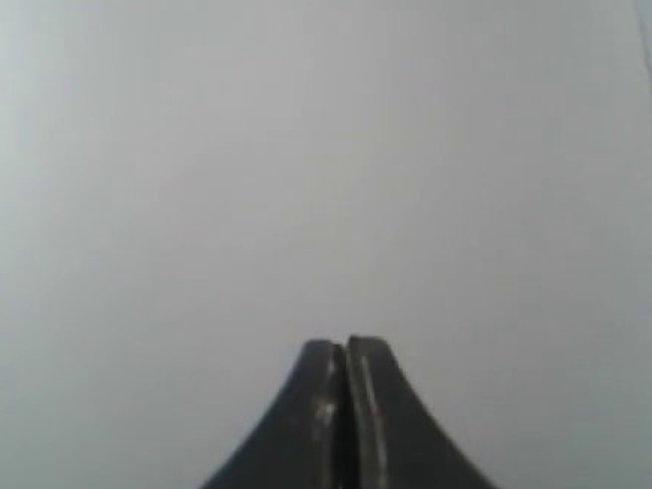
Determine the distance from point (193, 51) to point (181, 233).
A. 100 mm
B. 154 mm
A. 100 mm
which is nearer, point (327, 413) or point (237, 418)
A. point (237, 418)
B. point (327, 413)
B. point (327, 413)
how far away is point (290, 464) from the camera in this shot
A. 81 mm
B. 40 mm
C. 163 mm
A. 81 mm
